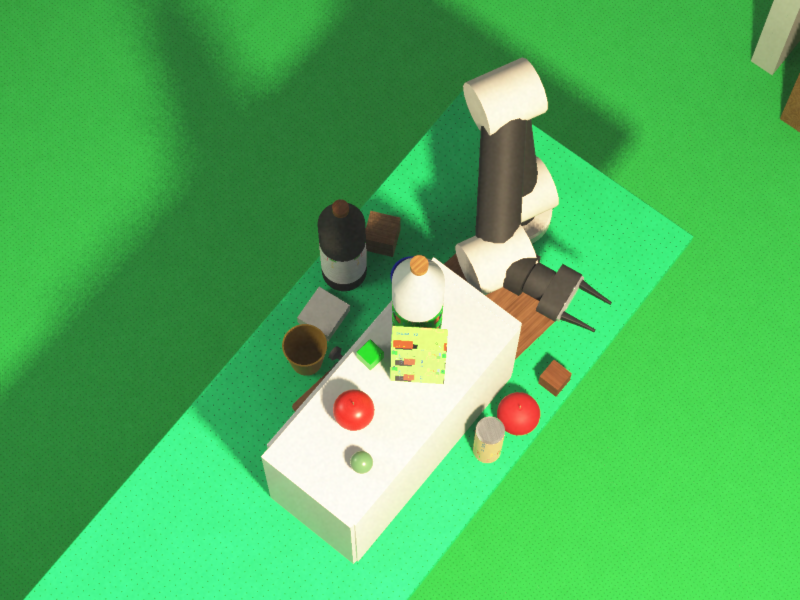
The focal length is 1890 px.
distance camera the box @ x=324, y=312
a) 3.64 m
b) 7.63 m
a)
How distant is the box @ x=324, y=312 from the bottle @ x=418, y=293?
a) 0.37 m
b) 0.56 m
b)
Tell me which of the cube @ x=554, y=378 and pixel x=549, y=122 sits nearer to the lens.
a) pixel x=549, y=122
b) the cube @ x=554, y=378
b)
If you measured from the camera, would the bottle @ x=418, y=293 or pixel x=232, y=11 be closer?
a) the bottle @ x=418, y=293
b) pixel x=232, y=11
a)
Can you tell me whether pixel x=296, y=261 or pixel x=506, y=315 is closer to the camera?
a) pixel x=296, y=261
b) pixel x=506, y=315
b)
